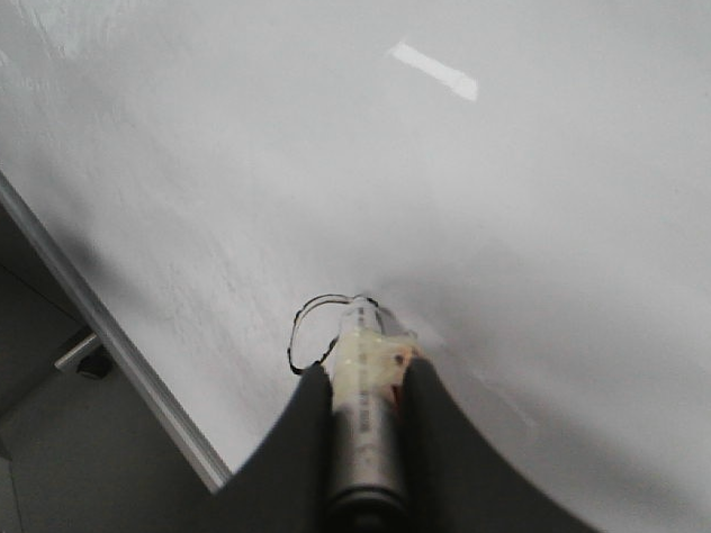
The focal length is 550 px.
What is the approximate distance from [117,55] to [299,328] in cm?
18.3

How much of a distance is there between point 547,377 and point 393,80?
0.367 ft

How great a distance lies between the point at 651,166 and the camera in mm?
147

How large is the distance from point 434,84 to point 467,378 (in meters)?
0.101

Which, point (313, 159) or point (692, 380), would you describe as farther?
point (313, 159)

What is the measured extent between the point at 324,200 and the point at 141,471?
124.8 cm

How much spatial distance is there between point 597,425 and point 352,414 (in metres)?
0.099

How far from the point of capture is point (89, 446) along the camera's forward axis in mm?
1330

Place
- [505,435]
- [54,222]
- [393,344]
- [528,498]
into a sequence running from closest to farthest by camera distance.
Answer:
[528,498], [393,344], [505,435], [54,222]

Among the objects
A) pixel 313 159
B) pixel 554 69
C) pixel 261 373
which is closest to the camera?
pixel 554 69

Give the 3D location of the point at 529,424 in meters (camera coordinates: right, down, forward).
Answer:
(0.057, 0.052, 0.182)

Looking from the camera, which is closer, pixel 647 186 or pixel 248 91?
pixel 647 186

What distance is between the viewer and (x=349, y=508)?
0.082 m

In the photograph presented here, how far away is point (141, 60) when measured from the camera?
0.284m

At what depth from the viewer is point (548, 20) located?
15.7 centimetres

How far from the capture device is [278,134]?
231 millimetres

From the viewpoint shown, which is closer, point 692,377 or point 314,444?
point 314,444

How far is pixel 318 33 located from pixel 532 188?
10.2 centimetres

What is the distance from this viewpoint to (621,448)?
0.164 metres

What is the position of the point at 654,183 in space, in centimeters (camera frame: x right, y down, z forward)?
(8.0, -2.2, 14.7)

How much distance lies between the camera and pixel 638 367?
0.516ft

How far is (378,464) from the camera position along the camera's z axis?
89 millimetres

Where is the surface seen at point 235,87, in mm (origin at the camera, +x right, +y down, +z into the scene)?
(-53, -79, 243)
